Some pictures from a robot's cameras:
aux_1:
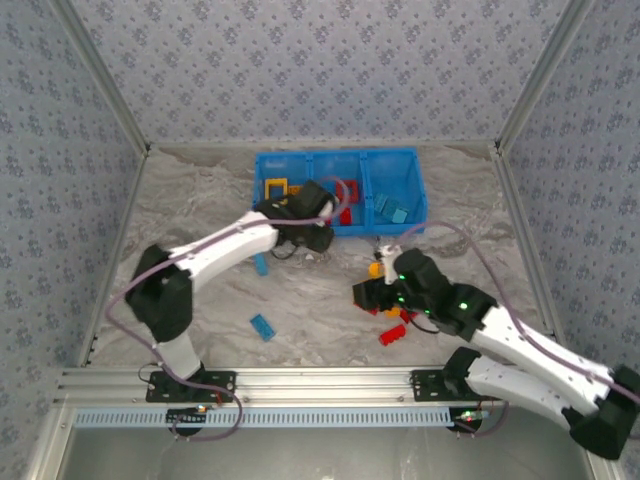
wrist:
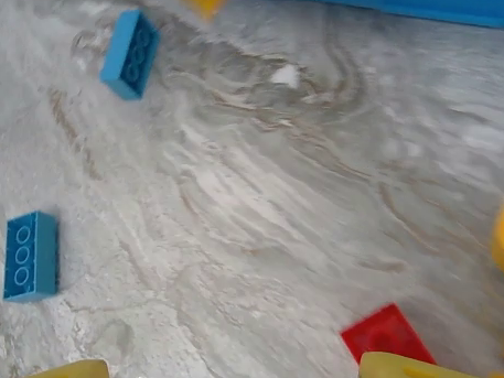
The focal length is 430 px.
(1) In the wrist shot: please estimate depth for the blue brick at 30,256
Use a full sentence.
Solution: The blue brick at 30,256 lies at roughly 12.5 inches from the camera.
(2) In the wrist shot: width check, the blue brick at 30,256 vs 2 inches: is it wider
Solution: No
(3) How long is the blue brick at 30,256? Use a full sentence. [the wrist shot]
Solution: Judging from the image, the blue brick at 30,256 is about 2.6 inches long.
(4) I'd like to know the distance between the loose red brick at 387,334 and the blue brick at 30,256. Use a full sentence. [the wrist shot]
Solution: The straight-line distance between the loose red brick at 387,334 and the blue brick at 30,256 is 9.8 inches.
